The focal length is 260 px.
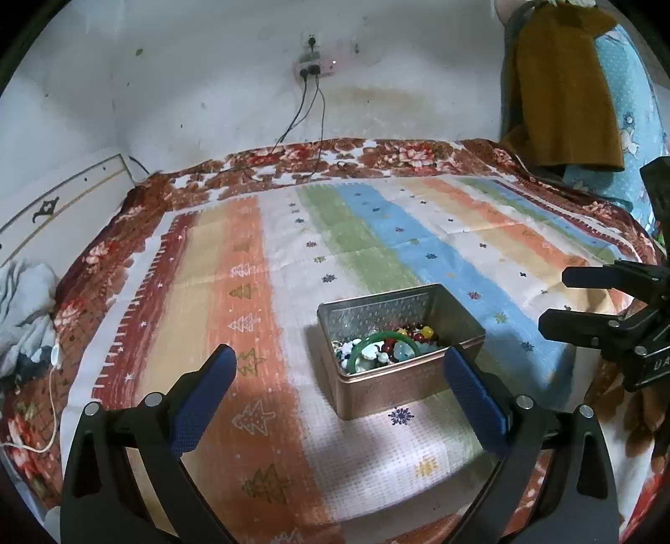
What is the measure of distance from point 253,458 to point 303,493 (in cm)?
5.3

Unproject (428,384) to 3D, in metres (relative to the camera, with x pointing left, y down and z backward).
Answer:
(-0.083, 0.100, -0.214)

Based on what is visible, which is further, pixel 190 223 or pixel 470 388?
pixel 190 223

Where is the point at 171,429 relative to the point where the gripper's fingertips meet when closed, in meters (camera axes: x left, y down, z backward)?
(0.051, 0.012, 0.075)

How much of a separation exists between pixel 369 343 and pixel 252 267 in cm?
25.5

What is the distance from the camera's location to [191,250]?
0.487 metres

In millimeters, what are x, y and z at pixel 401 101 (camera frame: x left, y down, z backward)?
(-316, -884, -1054)

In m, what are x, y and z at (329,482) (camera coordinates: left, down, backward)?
(0.008, 0.169, -0.160)

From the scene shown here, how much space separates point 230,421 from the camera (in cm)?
20.1

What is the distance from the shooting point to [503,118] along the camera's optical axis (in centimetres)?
116.6

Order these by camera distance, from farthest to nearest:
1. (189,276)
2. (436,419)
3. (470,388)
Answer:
(189,276), (436,419), (470,388)

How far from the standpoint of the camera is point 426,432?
0.197 metres

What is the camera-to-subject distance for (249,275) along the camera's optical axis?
412 mm

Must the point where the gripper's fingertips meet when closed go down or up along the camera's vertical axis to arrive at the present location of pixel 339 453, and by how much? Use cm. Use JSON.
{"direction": "down", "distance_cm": 11.7}

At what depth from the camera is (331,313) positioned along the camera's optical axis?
259mm

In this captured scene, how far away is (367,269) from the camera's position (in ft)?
1.385

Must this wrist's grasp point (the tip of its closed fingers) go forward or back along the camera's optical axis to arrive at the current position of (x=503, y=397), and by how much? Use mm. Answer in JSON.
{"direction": "back", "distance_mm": 64}

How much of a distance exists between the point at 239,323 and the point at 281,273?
12.4 cm

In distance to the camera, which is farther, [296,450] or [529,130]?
[529,130]

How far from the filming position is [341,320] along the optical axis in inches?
10.56

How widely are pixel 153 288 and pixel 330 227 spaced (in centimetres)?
38.3

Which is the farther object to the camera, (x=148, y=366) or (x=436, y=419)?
(x=148, y=366)

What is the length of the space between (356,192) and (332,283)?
0.434 m

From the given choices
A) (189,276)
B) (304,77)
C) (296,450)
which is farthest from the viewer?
(304,77)

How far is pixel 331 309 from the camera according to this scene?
0.257m

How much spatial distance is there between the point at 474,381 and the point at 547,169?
1472mm

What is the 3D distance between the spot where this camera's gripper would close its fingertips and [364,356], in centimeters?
15.2
